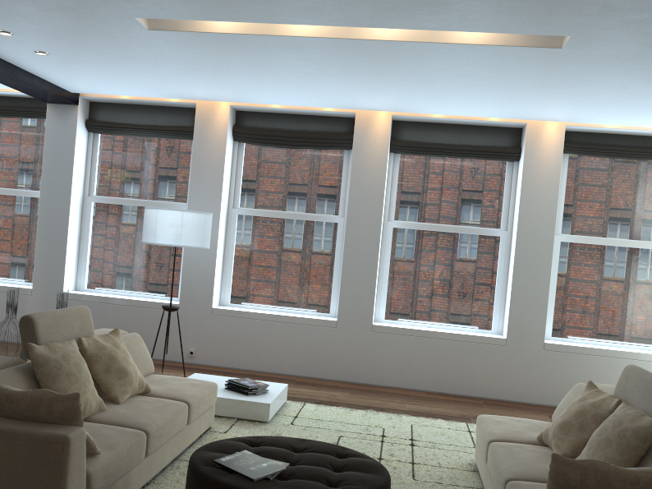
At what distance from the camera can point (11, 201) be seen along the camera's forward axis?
352 inches

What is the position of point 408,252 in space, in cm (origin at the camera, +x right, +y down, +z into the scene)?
(94, 10, 841)

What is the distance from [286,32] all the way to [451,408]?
4.00 meters

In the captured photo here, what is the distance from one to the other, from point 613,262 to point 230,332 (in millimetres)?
4332

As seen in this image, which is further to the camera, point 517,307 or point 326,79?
point 517,307

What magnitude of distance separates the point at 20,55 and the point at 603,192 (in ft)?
20.4

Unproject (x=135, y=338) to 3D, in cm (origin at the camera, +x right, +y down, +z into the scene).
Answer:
(-145, 72, 550)

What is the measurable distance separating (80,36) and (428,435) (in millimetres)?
4298

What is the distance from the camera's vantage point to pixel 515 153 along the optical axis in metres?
8.18

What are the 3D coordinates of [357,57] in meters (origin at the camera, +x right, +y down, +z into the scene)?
(0.25, -1.47, 5.79)

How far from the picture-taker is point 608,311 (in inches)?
321

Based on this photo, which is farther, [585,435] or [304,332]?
[304,332]

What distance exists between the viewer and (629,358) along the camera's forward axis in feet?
25.6

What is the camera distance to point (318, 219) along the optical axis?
27.9 ft

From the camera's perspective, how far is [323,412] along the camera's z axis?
6.43 meters

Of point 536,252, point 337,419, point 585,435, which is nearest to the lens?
point 585,435

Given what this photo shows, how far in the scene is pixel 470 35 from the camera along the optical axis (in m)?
5.22

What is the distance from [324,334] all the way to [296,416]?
2.01 meters

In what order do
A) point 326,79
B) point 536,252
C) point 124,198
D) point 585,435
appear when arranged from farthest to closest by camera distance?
point 124,198 → point 536,252 → point 326,79 → point 585,435

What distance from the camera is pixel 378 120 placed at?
8131 mm

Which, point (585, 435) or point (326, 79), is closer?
point (585, 435)

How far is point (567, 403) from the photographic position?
508 centimetres

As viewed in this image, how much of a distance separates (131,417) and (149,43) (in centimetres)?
314
